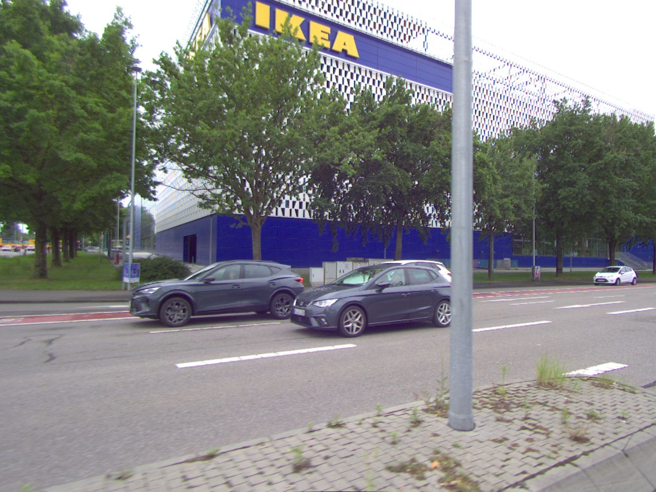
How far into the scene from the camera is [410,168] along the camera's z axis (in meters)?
26.3

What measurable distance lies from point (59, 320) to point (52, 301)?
5.45 m

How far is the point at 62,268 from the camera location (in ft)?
95.8

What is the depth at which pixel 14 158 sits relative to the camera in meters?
19.3

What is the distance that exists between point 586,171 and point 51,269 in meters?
42.4

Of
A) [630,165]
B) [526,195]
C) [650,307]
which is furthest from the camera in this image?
[630,165]

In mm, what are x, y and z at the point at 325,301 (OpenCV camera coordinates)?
(-38, 1086, 8159)

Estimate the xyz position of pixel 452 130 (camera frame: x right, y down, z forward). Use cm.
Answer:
(94, -84, 303)

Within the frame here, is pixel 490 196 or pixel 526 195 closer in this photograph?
pixel 490 196

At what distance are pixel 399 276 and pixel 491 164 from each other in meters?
24.7

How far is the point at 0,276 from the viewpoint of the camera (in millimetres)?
22620

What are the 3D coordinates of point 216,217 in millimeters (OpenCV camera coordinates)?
(-9743, -2380, 35904)

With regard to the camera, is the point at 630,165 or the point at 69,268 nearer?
the point at 69,268

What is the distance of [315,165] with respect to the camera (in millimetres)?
23083

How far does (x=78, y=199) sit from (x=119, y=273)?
4.74 m

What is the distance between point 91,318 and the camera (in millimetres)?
10160

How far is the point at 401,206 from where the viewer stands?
27994 millimetres

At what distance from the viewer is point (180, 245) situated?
165 ft

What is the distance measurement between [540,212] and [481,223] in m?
5.37

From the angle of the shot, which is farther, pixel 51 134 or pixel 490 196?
pixel 490 196

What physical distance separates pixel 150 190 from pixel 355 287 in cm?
1837

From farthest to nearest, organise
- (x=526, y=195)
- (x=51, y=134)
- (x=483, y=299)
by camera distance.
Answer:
(x=526, y=195)
(x=51, y=134)
(x=483, y=299)

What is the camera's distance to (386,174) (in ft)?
75.7
